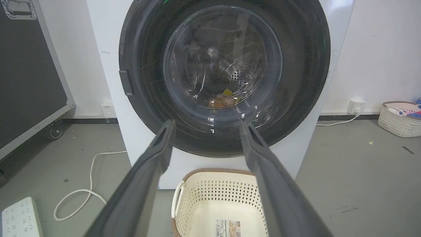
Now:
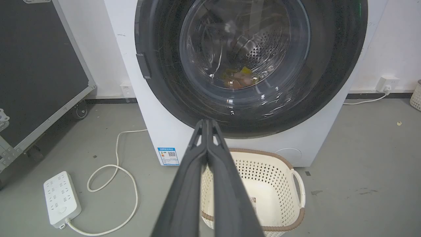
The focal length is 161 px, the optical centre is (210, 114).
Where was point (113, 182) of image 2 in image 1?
[84, 209]
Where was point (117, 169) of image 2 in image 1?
[90, 194]
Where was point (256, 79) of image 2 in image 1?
[236, 99]
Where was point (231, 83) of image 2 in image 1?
[212, 102]
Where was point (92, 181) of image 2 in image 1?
[60, 208]
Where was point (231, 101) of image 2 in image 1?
[212, 119]
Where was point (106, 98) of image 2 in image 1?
[85, 118]
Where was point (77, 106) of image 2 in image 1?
[51, 125]
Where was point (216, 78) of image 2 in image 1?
[199, 99]
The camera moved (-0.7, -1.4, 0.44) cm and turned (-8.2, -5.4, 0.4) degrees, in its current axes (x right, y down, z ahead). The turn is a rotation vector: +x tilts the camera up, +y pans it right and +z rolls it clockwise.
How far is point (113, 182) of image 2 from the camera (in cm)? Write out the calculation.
In image 1: (84, 209)
Lens distortion: too large to triangulate
Depth ≈ 66.4 cm
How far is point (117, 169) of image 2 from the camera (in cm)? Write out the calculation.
In image 1: (90, 194)
Lens distortion: small
Without the rotation = (90, 194) rotated by (8.2, 5.4, -0.4) degrees = (118, 164)
Disparity in y = 164 - 169 = -5 px, too small to triangulate
Depth ≈ 71.5 cm
